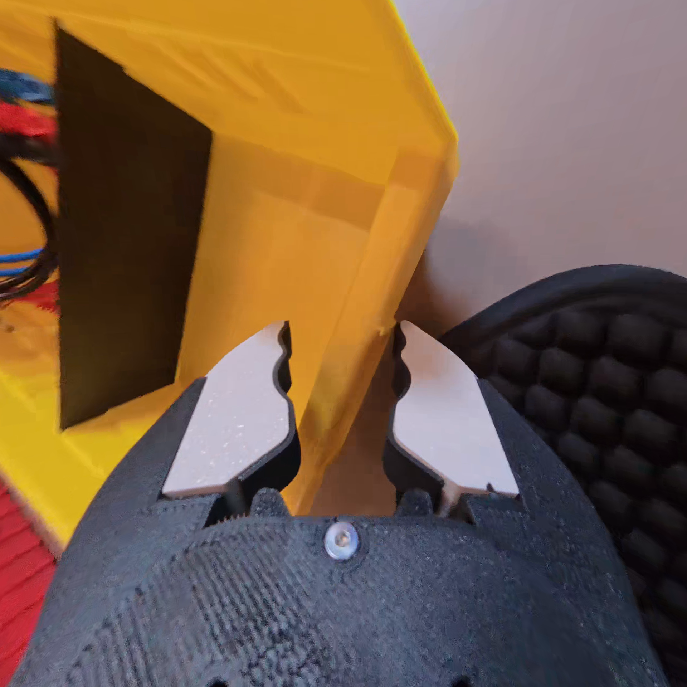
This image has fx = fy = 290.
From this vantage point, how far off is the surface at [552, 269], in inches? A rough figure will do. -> Approx. 5in
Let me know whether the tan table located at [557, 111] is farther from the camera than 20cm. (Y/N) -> N
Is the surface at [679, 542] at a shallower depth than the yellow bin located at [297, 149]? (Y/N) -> Y
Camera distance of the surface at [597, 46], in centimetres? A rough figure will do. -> Approx. 10cm
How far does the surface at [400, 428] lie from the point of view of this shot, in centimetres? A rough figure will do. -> Approx. 8cm
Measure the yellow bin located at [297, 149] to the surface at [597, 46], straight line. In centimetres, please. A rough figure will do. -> Approx. 12cm
